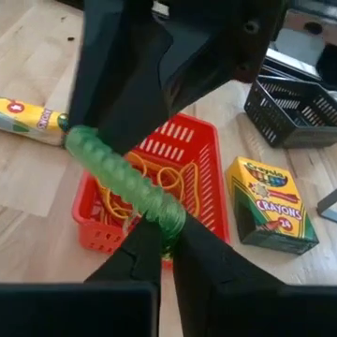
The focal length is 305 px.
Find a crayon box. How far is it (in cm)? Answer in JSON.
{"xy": [274, 206], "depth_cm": 30.9}
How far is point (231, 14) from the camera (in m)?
0.094
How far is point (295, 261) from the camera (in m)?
0.306
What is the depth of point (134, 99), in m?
0.104
